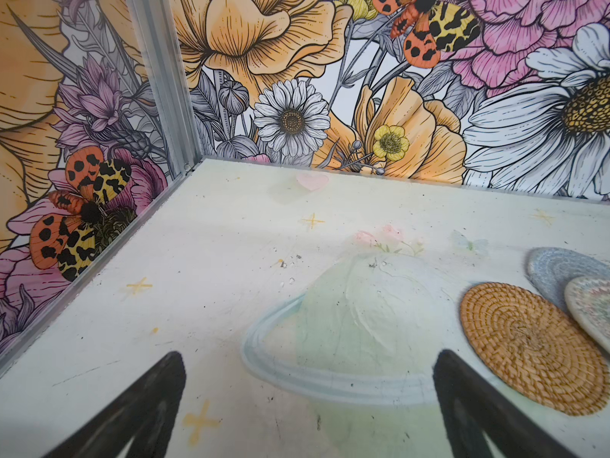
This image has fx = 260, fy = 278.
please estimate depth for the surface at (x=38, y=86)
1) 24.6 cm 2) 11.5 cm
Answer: 1) 24.6 cm
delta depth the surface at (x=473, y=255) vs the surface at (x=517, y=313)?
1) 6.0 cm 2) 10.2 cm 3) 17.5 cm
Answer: 1) 6.0 cm
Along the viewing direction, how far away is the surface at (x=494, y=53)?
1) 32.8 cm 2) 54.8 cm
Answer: 1) 32.8 cm
